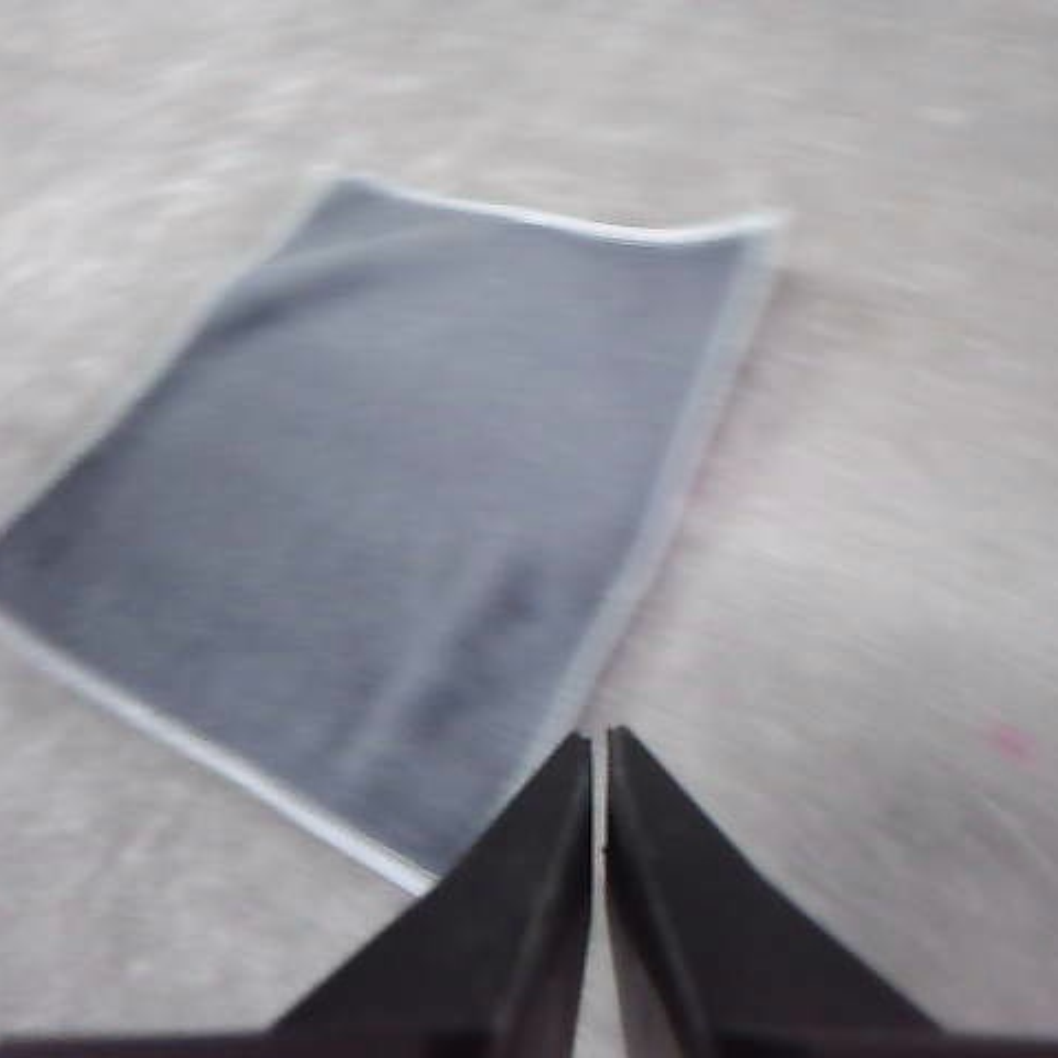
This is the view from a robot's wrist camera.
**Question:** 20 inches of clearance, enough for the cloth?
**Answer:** yes

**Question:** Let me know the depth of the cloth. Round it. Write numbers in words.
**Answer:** fourteen inches

